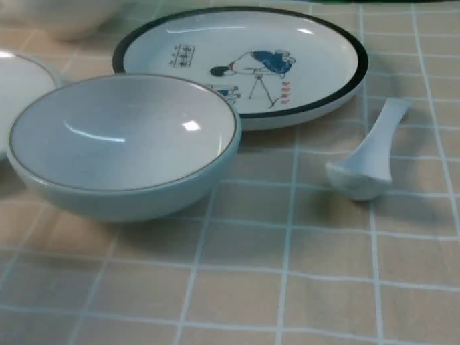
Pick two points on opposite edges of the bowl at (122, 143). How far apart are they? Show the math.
Real size ≈ 12.2 cm
Opposite edges: (9, 148), (237, 148)
Size in the image = 237 − 9 = 228 px
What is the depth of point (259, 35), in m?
0.525
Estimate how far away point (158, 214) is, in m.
0.318
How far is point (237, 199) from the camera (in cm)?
36.7
